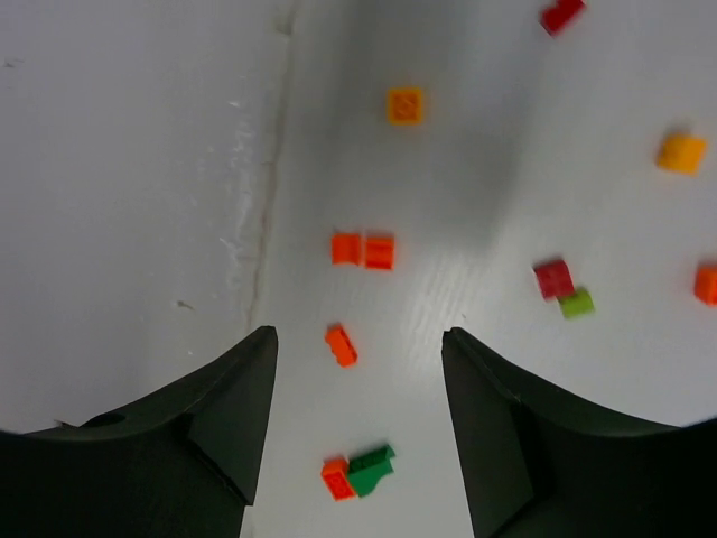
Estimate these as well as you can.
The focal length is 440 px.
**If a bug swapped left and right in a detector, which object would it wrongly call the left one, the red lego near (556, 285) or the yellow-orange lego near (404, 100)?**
The red lego

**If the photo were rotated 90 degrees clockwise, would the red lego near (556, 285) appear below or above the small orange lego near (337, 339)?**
Below

